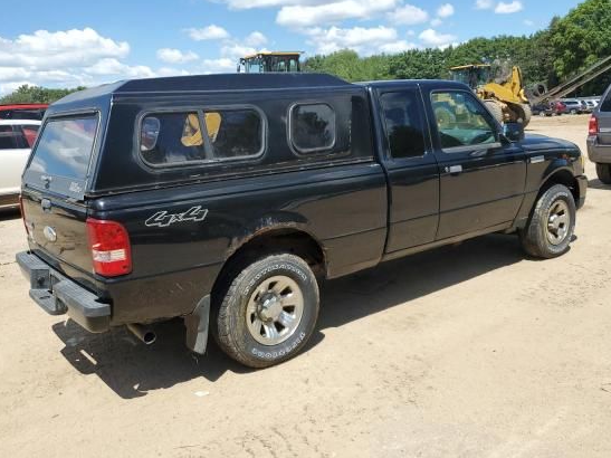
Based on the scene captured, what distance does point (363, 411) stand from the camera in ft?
10.7

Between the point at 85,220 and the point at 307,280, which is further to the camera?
the point at 307,280

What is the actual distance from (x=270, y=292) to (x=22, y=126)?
792 cm

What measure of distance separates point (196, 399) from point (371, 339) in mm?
1443

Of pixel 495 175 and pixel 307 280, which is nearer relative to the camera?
pixel 307 280

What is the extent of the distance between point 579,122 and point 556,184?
2897 cm

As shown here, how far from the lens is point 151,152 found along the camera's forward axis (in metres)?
3.31

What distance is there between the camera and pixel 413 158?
4557 mm

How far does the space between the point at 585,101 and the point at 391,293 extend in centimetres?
4556

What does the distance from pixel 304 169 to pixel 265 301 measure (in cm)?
98

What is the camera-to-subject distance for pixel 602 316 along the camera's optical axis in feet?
14.5

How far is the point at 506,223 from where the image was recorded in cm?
553

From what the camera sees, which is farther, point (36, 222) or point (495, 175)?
point (495, 175)

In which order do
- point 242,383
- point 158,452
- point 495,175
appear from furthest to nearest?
point 495,175 > point 242,383 > point 158,452

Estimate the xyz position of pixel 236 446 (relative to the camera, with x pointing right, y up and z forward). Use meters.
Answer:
(-0.38, -1.20, 3.01)

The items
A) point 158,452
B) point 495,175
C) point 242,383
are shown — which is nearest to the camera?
point 158,452

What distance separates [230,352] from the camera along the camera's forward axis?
3.68 meters

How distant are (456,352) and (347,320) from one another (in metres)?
1.01

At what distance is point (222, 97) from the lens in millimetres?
3599

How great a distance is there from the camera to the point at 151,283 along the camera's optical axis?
3272mm

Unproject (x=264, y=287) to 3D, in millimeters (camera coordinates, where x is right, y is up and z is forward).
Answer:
(-285, -403, 3756)

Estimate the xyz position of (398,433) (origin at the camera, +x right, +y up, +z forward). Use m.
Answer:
(0.51, -1.14, 3.04)

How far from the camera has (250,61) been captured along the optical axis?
24.1 m
